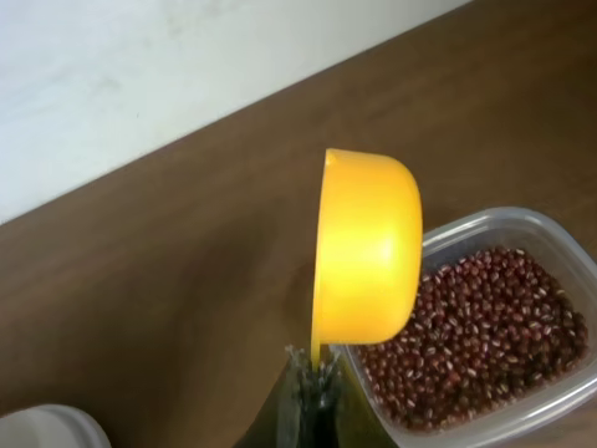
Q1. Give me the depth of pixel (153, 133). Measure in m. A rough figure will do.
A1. 0.48

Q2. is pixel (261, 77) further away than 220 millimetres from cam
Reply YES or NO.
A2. YES

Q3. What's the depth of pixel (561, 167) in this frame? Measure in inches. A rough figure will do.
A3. 13

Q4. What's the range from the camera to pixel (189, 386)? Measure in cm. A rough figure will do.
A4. 34

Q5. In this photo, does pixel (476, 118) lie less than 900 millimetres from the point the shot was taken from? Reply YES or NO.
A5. YES

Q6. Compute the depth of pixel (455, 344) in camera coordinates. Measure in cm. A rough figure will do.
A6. 25

